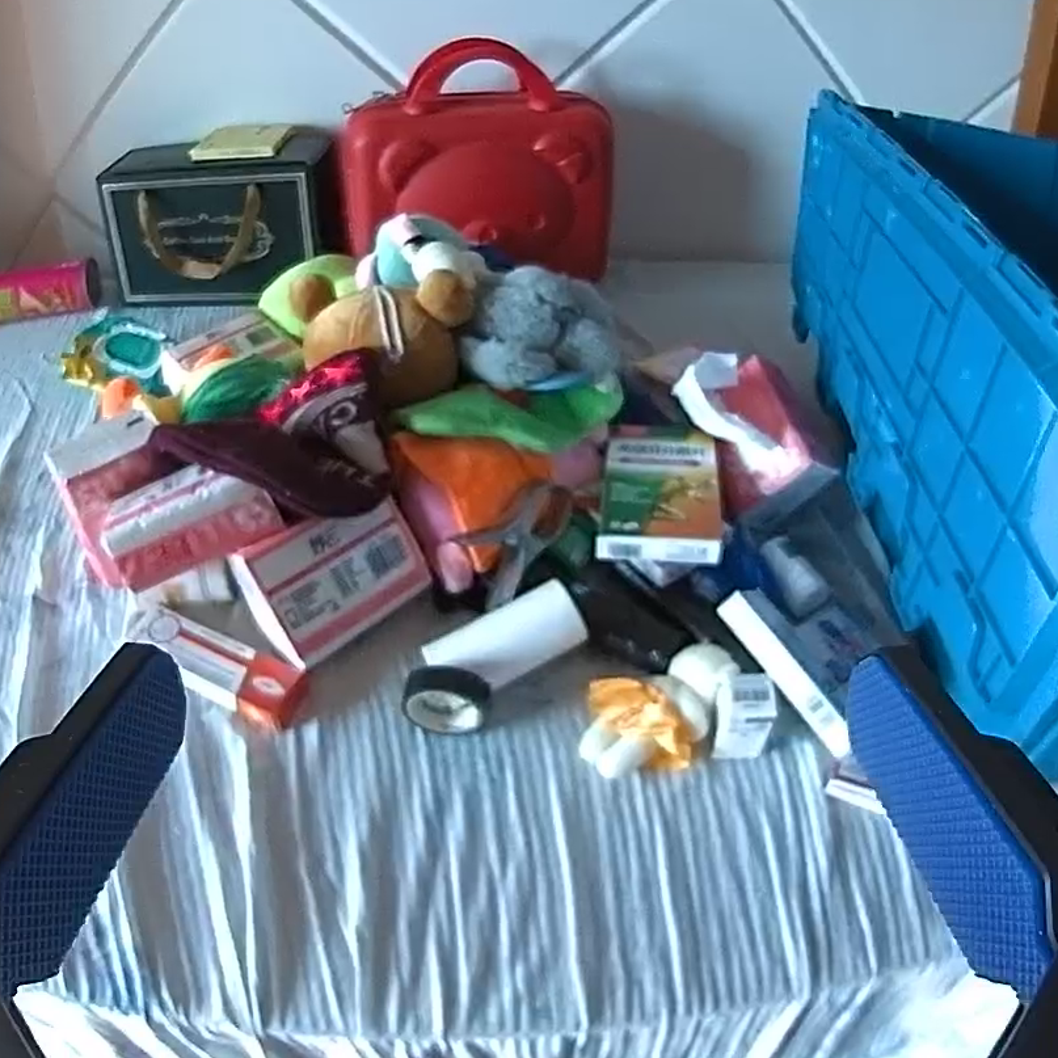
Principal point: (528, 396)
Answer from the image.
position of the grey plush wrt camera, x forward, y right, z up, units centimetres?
[59.4, 1.3, 6.3]
